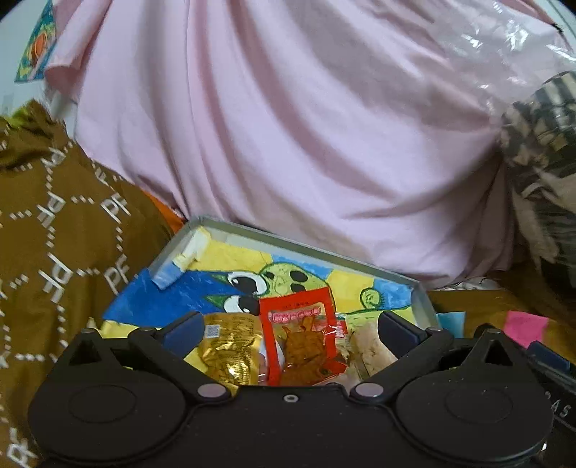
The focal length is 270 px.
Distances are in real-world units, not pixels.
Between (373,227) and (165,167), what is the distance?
1.008 feet

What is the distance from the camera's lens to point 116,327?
0.188 meters

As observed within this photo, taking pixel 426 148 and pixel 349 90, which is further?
pixel 426 148

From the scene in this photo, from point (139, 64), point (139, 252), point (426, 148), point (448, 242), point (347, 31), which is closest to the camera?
point (139, 252)

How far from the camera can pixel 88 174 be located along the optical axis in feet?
0.693

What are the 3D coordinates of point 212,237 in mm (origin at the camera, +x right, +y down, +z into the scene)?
(-111, -17, 370)

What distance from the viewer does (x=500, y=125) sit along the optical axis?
0.961 ft

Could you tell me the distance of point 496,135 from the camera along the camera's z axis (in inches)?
13.08

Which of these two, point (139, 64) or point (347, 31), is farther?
point (347, 31)

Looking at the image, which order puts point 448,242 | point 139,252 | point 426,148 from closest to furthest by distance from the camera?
point 139,252 → point 426,148 → point 448,242

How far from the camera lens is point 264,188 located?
343 mm

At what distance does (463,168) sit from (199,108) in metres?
0.428

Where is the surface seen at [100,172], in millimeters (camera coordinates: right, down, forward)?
(-216, -88, 242)

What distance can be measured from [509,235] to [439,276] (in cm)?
20.4

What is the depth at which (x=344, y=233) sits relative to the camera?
1.197ft

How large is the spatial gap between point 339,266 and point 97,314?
1.015ft

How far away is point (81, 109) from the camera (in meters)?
0.265

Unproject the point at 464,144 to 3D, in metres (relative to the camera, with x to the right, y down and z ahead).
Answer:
(0.310, -0.187, 0.382)

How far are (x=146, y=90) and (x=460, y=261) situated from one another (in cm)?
57.8

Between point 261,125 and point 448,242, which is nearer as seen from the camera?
point 261,125

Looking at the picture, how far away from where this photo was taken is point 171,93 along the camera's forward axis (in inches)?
11.22

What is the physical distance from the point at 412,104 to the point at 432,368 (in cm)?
42.8

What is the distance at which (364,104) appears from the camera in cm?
35.8
